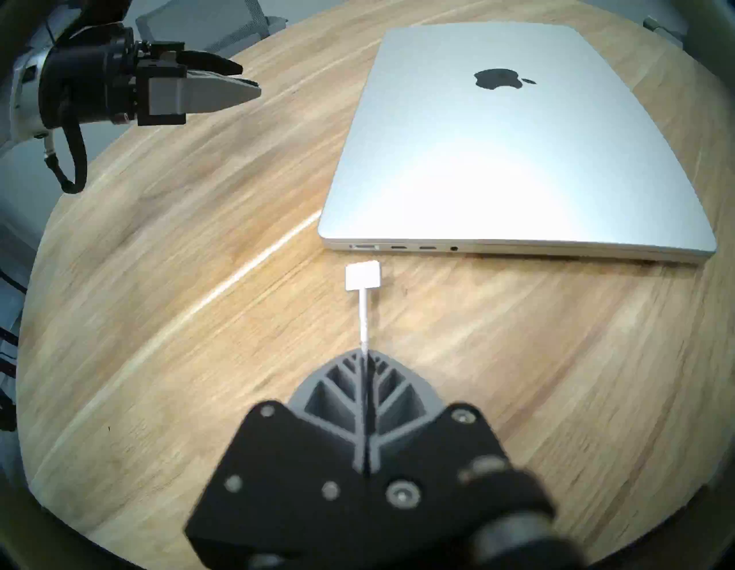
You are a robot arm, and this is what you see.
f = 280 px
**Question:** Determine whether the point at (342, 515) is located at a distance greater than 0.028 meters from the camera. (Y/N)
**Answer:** Y

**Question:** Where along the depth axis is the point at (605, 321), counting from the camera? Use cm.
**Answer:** 11.2 centimeters

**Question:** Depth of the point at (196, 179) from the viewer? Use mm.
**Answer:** 248 millimeters

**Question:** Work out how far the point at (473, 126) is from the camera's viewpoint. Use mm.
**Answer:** 168 millimeters

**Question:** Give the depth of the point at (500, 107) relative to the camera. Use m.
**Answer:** 0.172 meters

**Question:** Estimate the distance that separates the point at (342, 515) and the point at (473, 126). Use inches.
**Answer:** 7.9 inches

